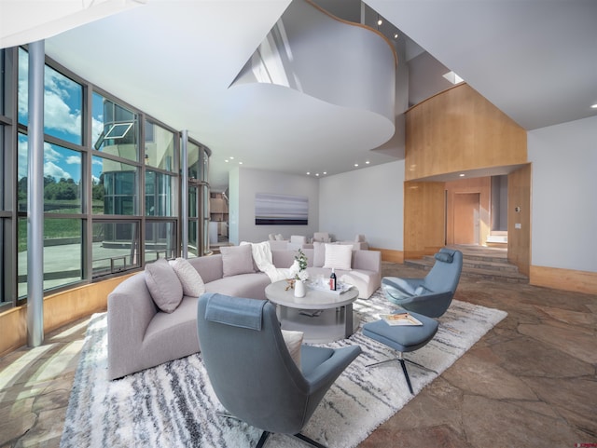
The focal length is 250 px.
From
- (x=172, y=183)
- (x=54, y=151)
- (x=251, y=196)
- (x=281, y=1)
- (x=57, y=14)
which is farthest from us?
(x=251, y=196)

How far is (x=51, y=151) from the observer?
3.14 m

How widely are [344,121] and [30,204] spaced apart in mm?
4378

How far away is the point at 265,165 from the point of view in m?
8.27

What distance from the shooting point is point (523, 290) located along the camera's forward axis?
4.77 meters

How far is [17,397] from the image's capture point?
6.04ft

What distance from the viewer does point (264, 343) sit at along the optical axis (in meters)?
1.09

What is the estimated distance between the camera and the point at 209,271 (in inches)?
142

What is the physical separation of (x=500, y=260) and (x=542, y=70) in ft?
16.3

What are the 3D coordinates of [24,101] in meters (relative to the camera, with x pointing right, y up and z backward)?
(-2.92, 1.31, -2.72)

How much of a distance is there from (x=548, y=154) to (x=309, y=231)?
7210 mm

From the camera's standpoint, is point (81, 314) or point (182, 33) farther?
point (81, 314)

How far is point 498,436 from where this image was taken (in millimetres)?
1545

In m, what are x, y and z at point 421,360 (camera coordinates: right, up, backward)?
(1.13, -1.26, -2.35)

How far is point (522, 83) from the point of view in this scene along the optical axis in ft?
11.1

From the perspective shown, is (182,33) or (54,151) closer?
(182,33)

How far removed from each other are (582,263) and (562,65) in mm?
3582

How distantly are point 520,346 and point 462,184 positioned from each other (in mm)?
8623

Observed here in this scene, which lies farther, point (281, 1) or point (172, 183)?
point (172, 183)

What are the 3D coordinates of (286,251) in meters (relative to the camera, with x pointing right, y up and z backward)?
(-0.22, -0.50, -4.70)

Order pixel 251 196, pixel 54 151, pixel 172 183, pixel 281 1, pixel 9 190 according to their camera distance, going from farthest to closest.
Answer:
1. pixel 251 196
2. pixel 172 183
3. pixel 54 151
4. pixel 9 190
5. pixel 281 1

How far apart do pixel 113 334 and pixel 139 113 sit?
3.94 metres

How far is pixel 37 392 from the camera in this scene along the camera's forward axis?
1.89m
